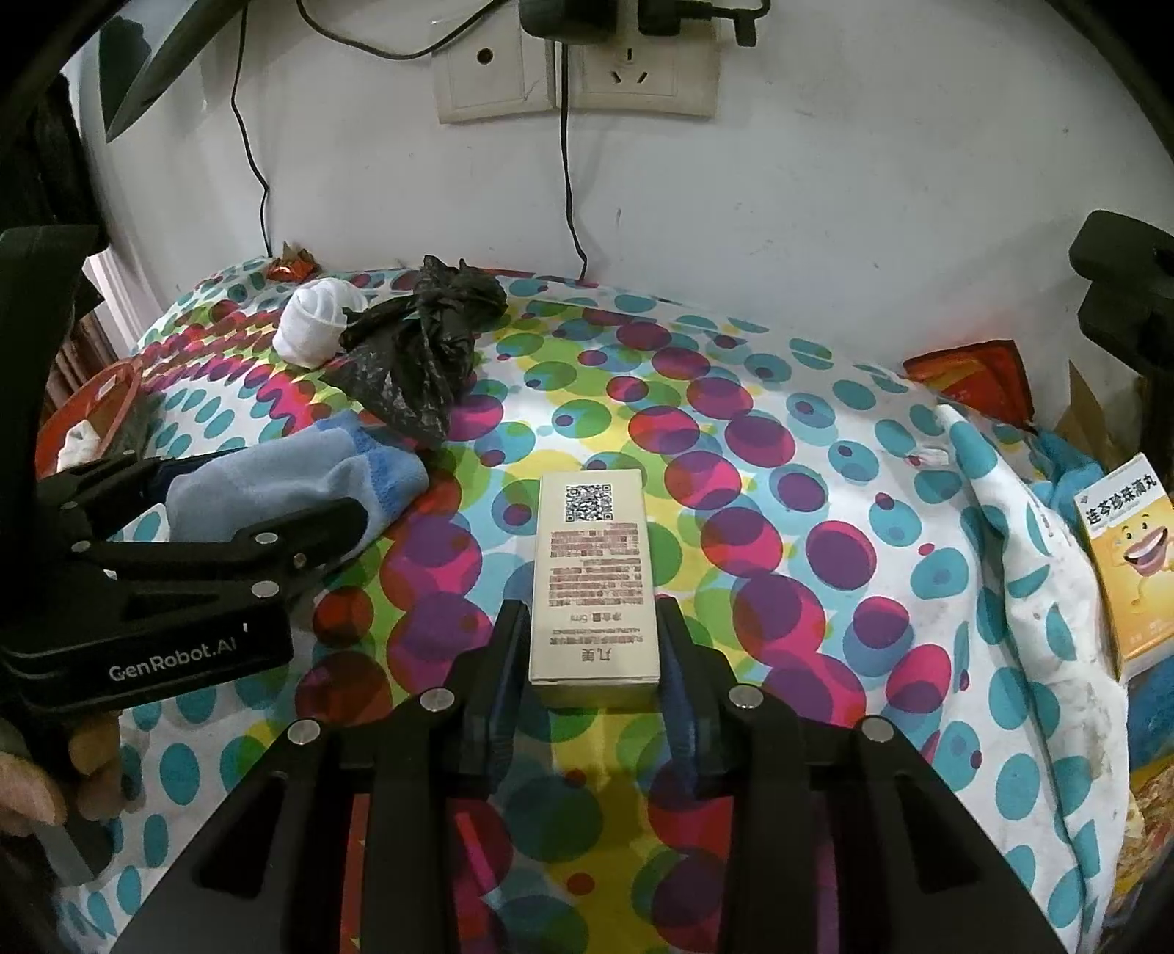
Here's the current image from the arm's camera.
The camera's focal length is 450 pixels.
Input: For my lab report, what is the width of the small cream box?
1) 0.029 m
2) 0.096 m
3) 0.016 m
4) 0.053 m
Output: 1
